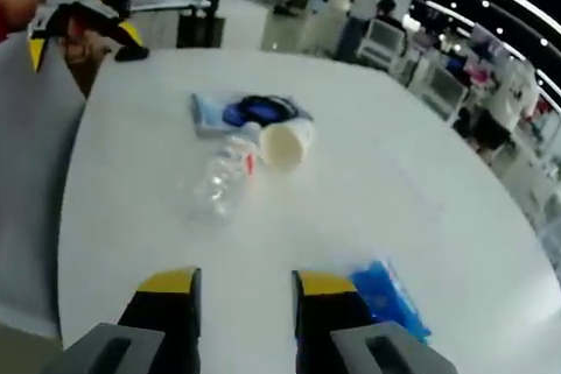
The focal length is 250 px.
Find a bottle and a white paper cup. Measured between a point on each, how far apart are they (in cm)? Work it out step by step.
Bottle: pixel (218, 193), depth ≈ 24.7 cm
White paper cup: pixel (285, 141), depth ≈ 33.7 cm
Difference across the image ≈ 10.1 cm
Depth difference = 33.7 - 24.7 = 9.0 cm
Straight-line distance = sqrt(difference across the image^2 + depth difference^2) = sqrt(10.1^2 + 9.0^2) = 13.5 cm
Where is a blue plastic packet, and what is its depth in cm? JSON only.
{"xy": [378, 287], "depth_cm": 21.1}
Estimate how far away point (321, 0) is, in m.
3.81
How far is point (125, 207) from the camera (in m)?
0.27
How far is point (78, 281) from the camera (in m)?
0.18
